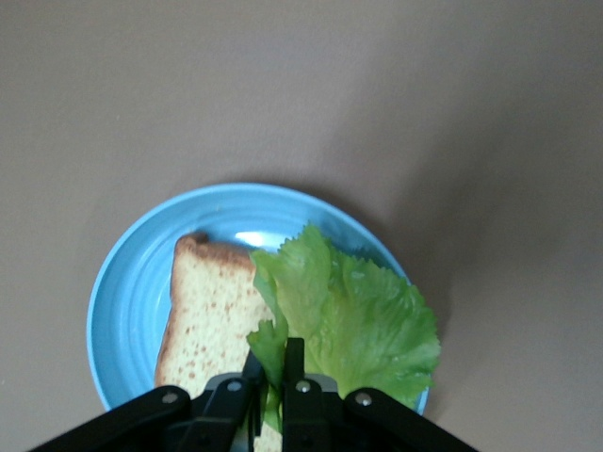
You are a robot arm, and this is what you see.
Which is the more faraway one, point column 432, row 139 or point column 257, row 359? point column 432, row 139
Which is closer to the camera if you compare point column 317, row 408 and point column 101, row 364? point column 317, row 408
Is the blue plate at pixel column 127, row 301 nearer the camera than point column 301, row 127, or is it the reverse? point column 301, row 127
how far is point column 257, row 359 from the blue plate at pixel column 127, row 301 in real life
[inches] No need to be exact. Digits only. 6
How far is point column 399, row 257 from where the picture was taken (inches)? No need to be exact. Digits only. 8
Tell me the distance from the camera to point column 391, row 427. [inches] No need to be exact. Digits only. 4
